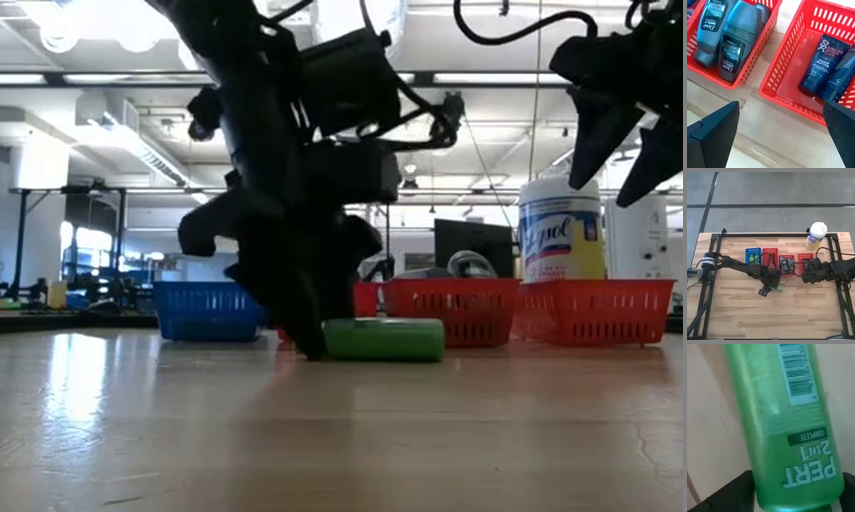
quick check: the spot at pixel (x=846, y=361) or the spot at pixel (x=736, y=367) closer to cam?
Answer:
spot at pixel (x=736, y=367)
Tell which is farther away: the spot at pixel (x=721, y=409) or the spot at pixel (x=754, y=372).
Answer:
spot at pixel (x=721, y=409)
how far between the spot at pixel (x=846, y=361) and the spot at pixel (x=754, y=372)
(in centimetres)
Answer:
5.3
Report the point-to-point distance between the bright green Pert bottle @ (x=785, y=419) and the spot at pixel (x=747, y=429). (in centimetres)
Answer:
1.6
